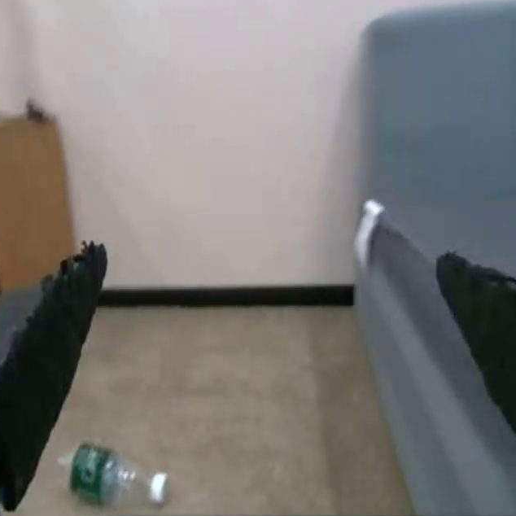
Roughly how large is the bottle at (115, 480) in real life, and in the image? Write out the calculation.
Actual size ~ 15.5 cm
Edges: (70, 467), (165, 494)
Size in pixels = sqrt((165 - 70)**2 + (494 - 467)**2) = 99 px
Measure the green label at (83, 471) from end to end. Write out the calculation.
Actual size ~ 5.1 cm
Edges: (71, 470), (102, 475)
Size in pixels = sqrt((102 - 71)**2 + (475 - 470)**2) = 31 px
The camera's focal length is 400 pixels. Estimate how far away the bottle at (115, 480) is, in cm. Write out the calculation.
Depth = focal length * actual size / size in pixels = 400 * 15.5 / 99 = 62.6 cm
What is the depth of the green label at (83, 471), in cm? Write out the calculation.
Depth = focal length * actual size / size in pixels = 400 * 5.1 / 31 = 65.8 cm
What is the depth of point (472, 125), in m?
0.859
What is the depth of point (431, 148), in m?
0.881
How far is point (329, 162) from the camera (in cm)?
108.9
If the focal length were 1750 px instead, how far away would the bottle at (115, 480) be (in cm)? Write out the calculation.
Depth = focal length * actual size / size in pixels = 1750 * 15.5 / 99 = 274.0 cm
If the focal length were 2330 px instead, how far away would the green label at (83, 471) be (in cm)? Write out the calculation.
Depth = focal length * actual size / size in pixels = 2330 * 5.1 / 31 = 383.3 cm
